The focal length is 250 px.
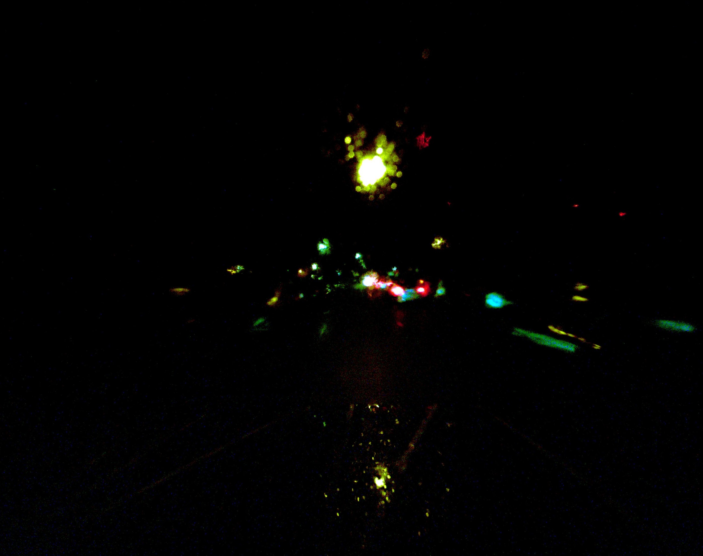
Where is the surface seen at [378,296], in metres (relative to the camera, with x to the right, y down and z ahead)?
(2.05, 1.23, 19.51)

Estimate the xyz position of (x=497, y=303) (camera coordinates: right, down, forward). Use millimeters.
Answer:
(5709, 890, 9731)

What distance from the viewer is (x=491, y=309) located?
33.4 feet

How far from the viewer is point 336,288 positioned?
30994 mm

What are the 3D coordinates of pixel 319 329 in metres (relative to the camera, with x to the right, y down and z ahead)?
(-1.14, 1.62, 8.29)

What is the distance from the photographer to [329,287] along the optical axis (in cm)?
1860

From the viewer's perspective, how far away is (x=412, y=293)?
12885 mm

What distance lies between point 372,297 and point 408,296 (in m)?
6.17

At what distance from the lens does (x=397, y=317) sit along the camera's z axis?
31.6 feet

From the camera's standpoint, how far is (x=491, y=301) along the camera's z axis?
32.3 ft

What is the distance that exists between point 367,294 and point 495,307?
12725mm

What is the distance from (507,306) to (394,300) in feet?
23.4

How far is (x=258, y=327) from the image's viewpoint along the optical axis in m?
6.30

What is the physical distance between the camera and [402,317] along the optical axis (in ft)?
31.5

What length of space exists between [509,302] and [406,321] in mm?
4402

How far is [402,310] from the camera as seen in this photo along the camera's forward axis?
36.7ft
